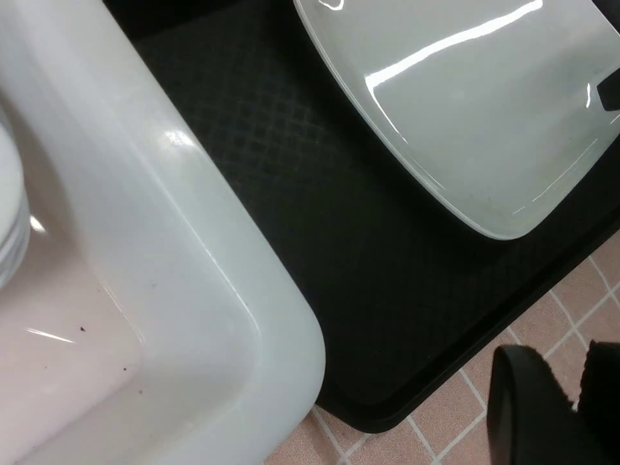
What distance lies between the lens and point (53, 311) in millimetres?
295

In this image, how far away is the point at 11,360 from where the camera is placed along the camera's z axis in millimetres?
285

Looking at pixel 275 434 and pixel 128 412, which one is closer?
pixel 275 434

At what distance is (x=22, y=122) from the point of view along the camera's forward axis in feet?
0.88

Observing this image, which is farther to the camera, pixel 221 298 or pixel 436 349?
pixel 436 349

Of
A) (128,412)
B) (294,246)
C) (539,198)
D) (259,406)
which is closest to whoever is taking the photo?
(259,406)

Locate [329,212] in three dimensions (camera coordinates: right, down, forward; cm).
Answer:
(1.2, -1.2, 36.3)

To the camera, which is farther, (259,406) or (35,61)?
(35,61)

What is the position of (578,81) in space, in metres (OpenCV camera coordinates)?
(0.218, -0.123, 0.467)

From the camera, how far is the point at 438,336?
0.37 meters

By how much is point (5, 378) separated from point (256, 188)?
0.527ft

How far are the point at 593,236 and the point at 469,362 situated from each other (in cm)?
14.7

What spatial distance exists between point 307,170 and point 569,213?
0.685 feet

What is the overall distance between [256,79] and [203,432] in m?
0.25

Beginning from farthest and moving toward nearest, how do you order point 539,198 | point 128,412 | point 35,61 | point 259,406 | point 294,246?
point 539,198 > point 294,246 > point 128,412 > point 35,61 > point 259,406

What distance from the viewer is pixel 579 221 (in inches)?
17.02

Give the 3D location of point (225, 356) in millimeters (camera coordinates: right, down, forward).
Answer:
(-30, 44, 206)

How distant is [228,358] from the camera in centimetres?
20.3

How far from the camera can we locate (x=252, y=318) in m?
0.18

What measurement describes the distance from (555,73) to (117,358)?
385 millimetres

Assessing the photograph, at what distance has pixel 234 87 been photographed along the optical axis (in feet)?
1.19

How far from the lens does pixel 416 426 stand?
350 millimetres

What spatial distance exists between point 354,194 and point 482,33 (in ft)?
0.58
